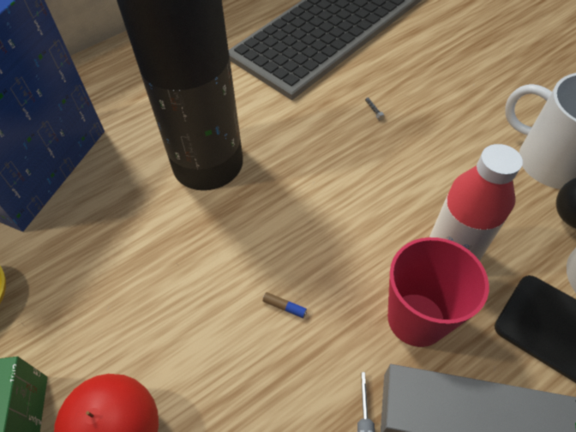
> What is the true 3D distance from the mug at [572, 140] to the cup at [434, 290], in inches?
8.2
> i need the depth for the spot at pixel [171, 151]
In inches, please.
21.1
> Given 30 inches, is the spot at pixel [130, 179] nearer the camera than that? (Y/N)
Y
> What's the distance from my viewpoint to the mug at [572, 140], in inches?
20.4
> I'd like the distance from the camera to the spot at pixel [478, 267]. In inches, please.
16.6
